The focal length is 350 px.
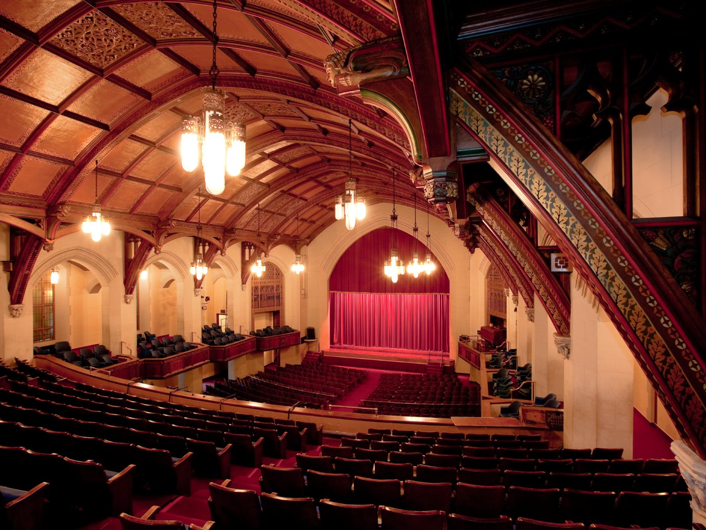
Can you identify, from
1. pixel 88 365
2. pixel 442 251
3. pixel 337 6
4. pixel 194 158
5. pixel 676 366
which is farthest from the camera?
pixel 442 251

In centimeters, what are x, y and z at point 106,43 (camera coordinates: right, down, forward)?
(-394, -354, 556)

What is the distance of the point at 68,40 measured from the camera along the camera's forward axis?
5.41m

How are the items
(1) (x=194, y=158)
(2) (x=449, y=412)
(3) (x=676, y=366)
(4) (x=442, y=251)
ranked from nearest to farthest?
(3) (x=676, y=366)
(1) (x=194, y=158)
(2) (x=449, y=412)
(4) (x=442, y=251)

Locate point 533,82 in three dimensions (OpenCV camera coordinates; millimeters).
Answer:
(964, -970, 1881)

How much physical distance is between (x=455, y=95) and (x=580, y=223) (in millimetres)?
927

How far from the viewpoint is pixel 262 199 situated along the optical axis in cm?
1448

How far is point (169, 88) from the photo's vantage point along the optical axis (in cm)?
703

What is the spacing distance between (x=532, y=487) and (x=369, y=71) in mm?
3461

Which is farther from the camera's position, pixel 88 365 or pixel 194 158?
pixel 88 365

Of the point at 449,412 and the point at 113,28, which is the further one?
the point at 449,412

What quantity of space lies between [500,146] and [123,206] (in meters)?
11.6

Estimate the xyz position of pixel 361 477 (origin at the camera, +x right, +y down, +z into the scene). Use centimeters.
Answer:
(7, 176, 291)

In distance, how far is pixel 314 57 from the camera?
4.54 m

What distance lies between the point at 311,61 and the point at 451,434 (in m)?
5.72

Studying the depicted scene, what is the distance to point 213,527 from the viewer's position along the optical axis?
8.49 ft

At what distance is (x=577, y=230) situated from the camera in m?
1.75

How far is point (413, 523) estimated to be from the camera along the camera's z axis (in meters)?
2.25

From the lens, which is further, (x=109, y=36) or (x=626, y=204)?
(x=109, y=36)

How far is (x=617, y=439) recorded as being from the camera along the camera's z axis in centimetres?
520

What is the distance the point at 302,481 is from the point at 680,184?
424cm

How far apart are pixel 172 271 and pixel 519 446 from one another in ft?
48.5

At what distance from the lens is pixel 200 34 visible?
17.4ft
